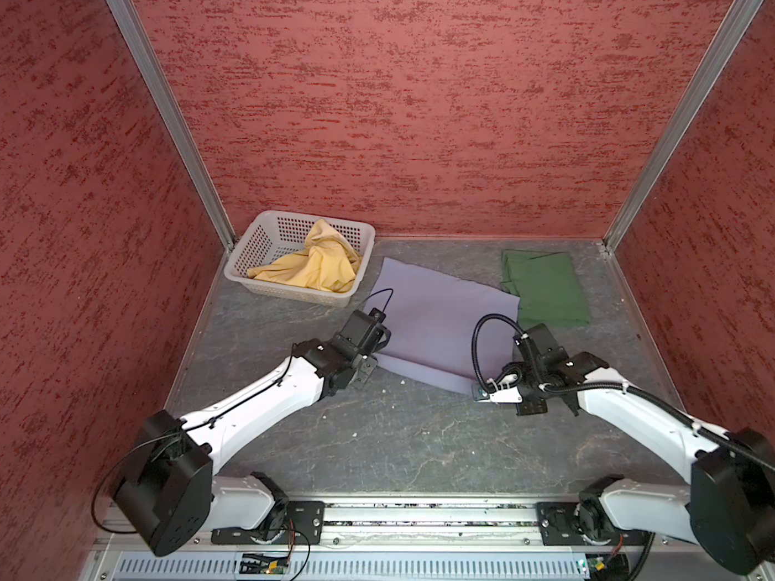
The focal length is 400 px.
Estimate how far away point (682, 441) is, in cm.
46.3
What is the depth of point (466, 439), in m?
0.864
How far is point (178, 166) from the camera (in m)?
1.026
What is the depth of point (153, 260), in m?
0.904
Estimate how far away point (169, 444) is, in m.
0.456
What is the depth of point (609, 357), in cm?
99.7
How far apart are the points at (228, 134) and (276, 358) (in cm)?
57.6
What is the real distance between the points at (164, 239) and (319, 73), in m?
0.528
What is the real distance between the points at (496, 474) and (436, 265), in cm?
57.8
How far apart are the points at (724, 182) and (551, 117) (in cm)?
39.4
